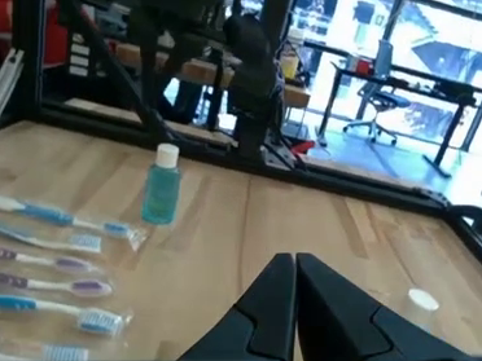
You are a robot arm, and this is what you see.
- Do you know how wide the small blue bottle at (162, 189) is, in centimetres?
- 3.5cm
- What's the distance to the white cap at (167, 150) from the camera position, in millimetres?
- 458mm from the camera.
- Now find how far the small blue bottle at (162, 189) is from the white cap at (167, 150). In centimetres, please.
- About 4.4cm.
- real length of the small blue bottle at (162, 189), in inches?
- It measures roughly 3.7in.
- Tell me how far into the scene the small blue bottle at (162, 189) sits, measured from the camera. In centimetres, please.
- The depth is 46.9cm.
